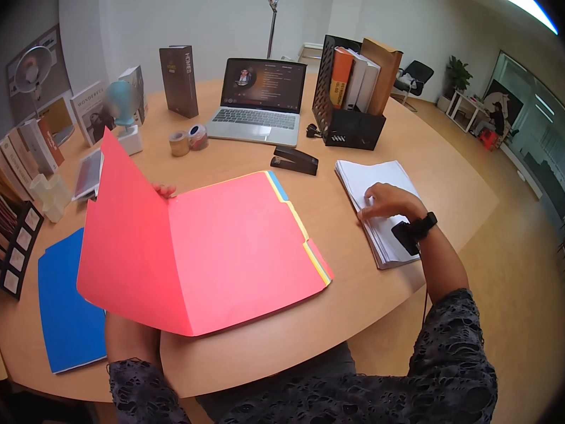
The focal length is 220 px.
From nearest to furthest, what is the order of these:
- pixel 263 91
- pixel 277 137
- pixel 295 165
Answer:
1. pixel 295 165
2. pixel 277 137
3. pixel 263 91

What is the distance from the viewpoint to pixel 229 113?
69.8 centimetres

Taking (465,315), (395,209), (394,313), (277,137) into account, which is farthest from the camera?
(394,313)

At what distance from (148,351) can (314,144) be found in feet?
2.127

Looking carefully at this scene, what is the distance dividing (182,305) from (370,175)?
522mm

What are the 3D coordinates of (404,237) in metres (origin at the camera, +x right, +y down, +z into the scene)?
(0.235, 0.048, 0.369)

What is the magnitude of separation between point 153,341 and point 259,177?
1.292 ft

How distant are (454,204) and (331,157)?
44.7cm

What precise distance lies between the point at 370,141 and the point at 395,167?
0.411ft

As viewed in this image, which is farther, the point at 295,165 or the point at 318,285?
the point at 295,165

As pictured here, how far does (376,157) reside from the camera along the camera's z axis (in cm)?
63.3

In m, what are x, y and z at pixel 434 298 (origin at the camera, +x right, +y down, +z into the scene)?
(0.277, 0.154, 0.300)

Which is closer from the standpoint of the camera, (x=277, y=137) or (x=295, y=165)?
(x=295, y=165)

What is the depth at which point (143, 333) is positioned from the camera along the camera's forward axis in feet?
0.755

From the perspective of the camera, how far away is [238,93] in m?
0.711

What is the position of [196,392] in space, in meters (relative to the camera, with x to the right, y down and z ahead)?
(-0.133, 0.286, 0.234)

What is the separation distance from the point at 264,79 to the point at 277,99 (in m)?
0.098

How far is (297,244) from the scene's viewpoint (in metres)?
0.396

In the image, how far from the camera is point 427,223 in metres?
0.316

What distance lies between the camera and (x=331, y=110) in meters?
0.583

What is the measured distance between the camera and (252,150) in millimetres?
568

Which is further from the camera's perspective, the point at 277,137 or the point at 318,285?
the point at 277,137

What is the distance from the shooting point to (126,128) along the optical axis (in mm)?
498
